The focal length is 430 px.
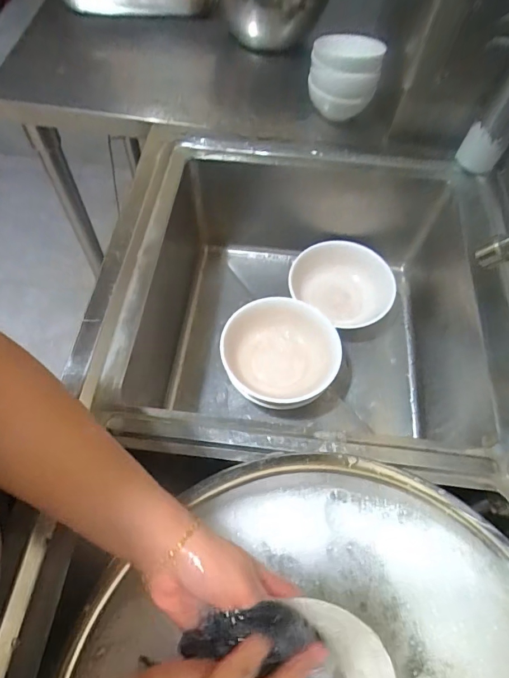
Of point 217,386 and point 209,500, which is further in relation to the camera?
point 217,386

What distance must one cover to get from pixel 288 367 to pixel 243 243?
11.76 inches

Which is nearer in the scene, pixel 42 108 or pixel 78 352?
pixel 78 352

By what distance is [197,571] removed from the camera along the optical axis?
319mm

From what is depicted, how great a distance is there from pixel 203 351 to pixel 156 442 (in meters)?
0.311

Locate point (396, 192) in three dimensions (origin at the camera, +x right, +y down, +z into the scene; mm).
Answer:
(241, -250, 735)

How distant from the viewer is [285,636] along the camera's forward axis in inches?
11.91

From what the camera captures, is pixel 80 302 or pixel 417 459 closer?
pixel 417 459

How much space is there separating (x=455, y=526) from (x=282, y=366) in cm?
37.2

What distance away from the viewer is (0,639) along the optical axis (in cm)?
39.0

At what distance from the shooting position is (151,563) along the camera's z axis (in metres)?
0.322

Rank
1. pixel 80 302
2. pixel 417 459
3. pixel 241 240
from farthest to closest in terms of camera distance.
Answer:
pixel 80 302, pixel 241 240, pixel 417 459

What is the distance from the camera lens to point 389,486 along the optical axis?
42.6cm

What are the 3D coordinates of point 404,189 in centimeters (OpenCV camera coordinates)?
(25.4, -25.3, 73.1)

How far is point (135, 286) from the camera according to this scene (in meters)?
0.592

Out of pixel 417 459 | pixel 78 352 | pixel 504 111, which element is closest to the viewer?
pixel 417 459

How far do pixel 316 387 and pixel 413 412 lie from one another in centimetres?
19.3

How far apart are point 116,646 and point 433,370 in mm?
580

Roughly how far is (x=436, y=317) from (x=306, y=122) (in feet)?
1.402

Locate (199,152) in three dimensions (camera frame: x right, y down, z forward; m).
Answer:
(-0.093, -0.314, 0.727)

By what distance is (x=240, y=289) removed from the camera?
2.843 ft

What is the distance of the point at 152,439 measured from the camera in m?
0.485

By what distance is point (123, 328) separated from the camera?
56.3 cm
